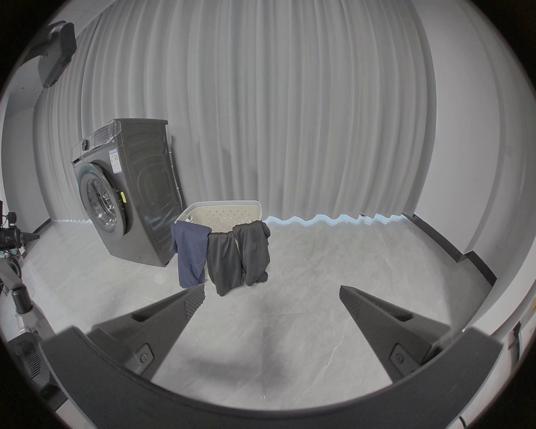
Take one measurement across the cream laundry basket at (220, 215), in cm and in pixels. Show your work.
Real size ≈ 42.0 cm
Edges: (177, 217), (261, 215)
Apparent size = √((261 - 177)² + (217 - 215)²) = 84 px
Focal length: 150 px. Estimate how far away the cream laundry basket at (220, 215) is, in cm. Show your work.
Depth = focal length · real size / apparent size = 150 · 42.0 / 84 = 75.0 cm
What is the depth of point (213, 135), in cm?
94.1
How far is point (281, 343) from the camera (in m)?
0.45
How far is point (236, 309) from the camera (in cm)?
57.9
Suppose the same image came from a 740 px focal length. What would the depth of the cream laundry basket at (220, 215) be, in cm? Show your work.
Depth = focal length · real size / apparent size = 740 · 42.0 / 84 = 370.0 cm
